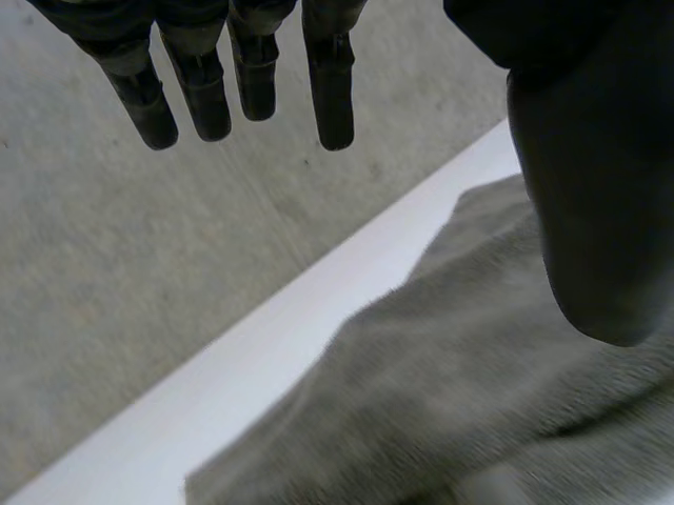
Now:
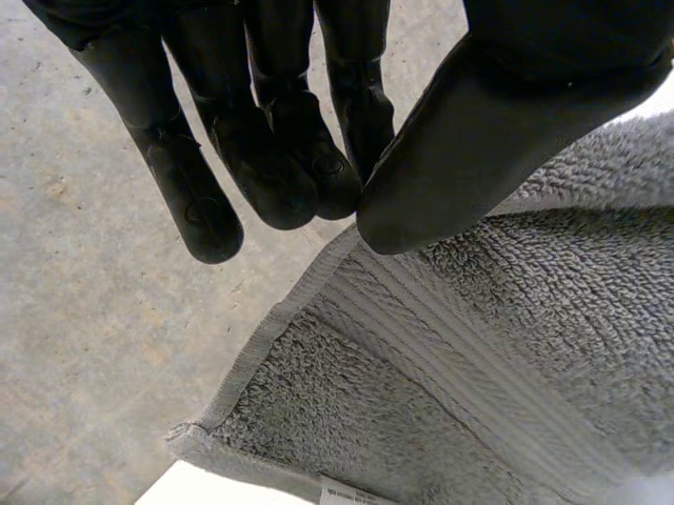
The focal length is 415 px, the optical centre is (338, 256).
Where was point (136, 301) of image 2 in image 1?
[61, 253]
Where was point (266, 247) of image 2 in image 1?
[216, 213]
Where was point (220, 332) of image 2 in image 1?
[155, 299]
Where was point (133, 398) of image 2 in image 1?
[47, 360]
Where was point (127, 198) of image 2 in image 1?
[63, 141]
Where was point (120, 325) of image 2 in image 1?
[40, 278]
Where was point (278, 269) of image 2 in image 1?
[227, 239]
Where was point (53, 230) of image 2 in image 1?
out of view
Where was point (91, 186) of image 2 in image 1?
[21, 123]
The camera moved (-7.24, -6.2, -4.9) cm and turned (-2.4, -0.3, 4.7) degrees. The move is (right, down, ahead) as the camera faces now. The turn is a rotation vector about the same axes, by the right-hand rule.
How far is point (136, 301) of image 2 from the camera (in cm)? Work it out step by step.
Match in image 1: (61, 253)
Lens distortion: small
Corrected for the turn = (61, 253) rotated by (2.4, 0.3, -4.7) degrees = (64, 258)
Shift in x = 64 − 136 = -72 px
Pixels from centre = 64 − 338 = -274 px
Depth = (focal length × move right − pixels from centre × move ahead) / shift = (415 × (-7.24) − (-274) × (-4.9)) / (-72) = (-3004.6 − 1342.6) / (-72) = -4347.2 / (-72) = 60.4 cm
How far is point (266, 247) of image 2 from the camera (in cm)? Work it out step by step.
Match in image 1: (216, 213)
Lens distortion: small
Corrected for the turn = (216, 213) rotated by (2.4, 0.3, -4.7) degrees = (214, 206)
Shift in x = 214 − 266 = -52 px
Pixels from centre = 214 − 338 = -124 px
Depth = (focal length × move right − pixels from centre × move ahead) / shift = (415 × (-7.24) − (-124) × (-4.9)) / (-52) = (-3004.6 − 607.6) / (-52) = -3612.2 / (-52) = 69.5 cm
